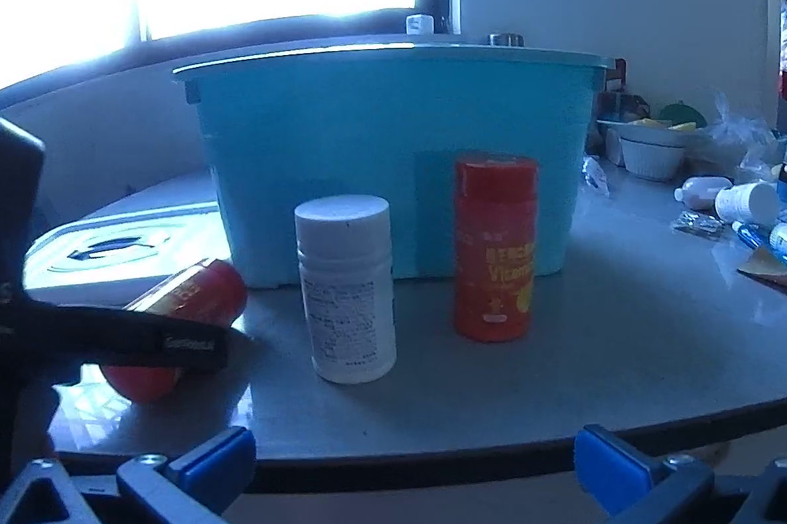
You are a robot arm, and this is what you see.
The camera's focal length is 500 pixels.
Query: If I crop a thin strip at a time from the right side, which of the upright red bottle seen at (496, 246) or the white pill bottle seen at (346, 289) stays in the picture longer?
Result: the white pill bottle
Query: Were the wrist camera rolled upside down about its lens axis, would the held red bottle seen at (208, 293) show up to the right or left of the upright red bottle seen at (496, 246)?
Result: right
Query: Would the held red bottle seen at (208, 293) have to move leftward in the picture to reach its centre?
Result: no
Query: If x were measured rightward from the left edge, which of the white bowl seen at (650, 156) and the image centre would have the higher x, the object or the centre?
Result: the object
